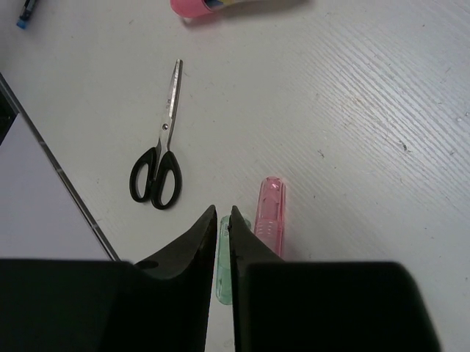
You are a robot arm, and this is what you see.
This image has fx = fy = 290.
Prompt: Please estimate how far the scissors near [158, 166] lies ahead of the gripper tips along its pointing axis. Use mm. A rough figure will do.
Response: About 120 mm

